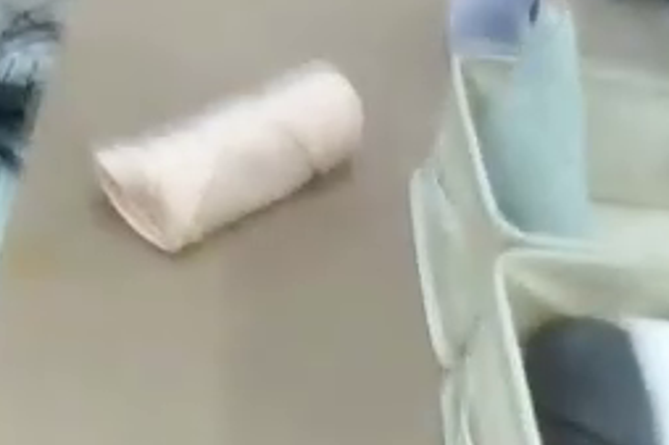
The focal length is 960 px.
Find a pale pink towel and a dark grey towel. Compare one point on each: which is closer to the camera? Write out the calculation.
Pale pink towel: pixel (240, 156), depth ≈ 73.3 cm
Dark grey towel: pixel (591, 401), depth ≈ 61.4 cm
Depths: 61.4 < 73.3
Answer: dark grey towel
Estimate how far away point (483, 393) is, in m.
0.590
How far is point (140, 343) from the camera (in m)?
0.684
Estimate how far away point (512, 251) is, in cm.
60.6
